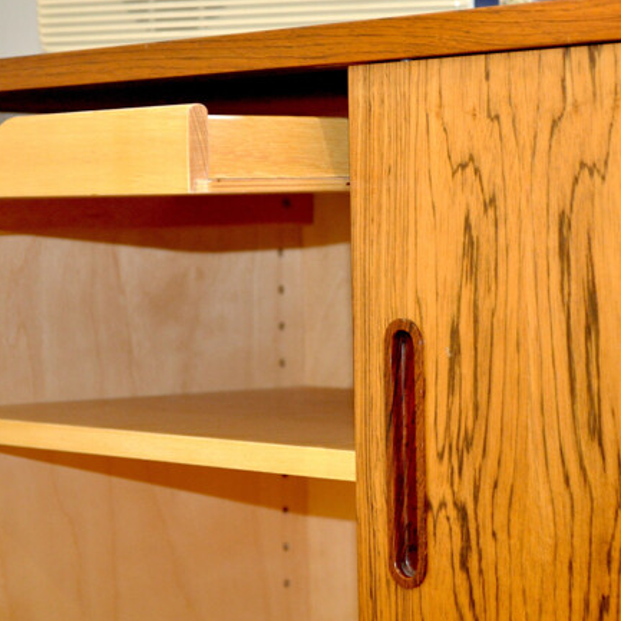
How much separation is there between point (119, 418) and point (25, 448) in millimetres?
134

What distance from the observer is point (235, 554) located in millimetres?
1328

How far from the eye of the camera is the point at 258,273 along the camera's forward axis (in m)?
1.34

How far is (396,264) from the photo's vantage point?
28.8 inches

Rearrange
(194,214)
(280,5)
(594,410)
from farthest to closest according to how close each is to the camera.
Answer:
(194,214), (280,5), (594,410)

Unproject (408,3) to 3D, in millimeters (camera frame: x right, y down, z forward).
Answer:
(78, -245, 1052)

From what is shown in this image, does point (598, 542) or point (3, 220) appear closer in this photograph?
point (598, 542)

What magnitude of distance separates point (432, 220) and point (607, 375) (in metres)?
0.13

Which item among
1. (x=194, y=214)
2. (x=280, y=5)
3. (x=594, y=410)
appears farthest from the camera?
(x=194, y=214)

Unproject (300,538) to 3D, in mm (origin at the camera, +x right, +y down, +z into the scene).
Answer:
(-10, 229, 1361)

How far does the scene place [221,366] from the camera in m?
1.31

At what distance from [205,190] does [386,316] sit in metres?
0.12

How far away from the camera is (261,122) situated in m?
0.75

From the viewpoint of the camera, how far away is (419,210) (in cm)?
72

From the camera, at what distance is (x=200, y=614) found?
1299mm

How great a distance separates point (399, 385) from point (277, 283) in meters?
0.62

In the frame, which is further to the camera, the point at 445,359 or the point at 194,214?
the point at 194,214

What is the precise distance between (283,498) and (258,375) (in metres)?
0.13

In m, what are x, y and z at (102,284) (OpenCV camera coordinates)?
(-0.19, -0.02, 1.23)

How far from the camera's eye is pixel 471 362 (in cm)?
71

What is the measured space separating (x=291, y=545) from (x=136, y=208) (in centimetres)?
38

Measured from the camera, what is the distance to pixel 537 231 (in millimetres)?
682

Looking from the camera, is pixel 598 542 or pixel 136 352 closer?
pixel 598 542
